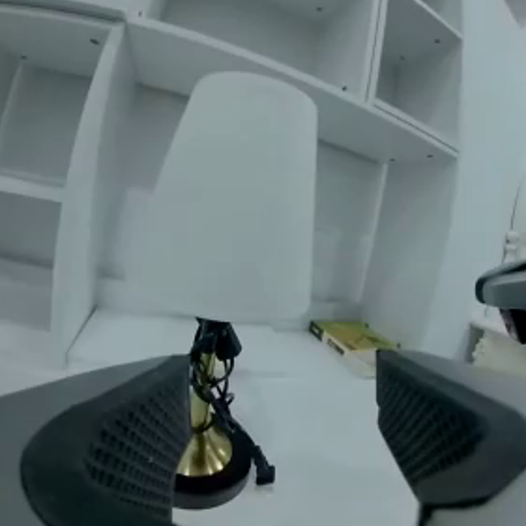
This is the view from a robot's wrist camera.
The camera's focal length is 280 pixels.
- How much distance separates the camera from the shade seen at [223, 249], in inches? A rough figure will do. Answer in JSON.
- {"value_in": 7}
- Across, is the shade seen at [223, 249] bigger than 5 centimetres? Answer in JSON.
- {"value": true}
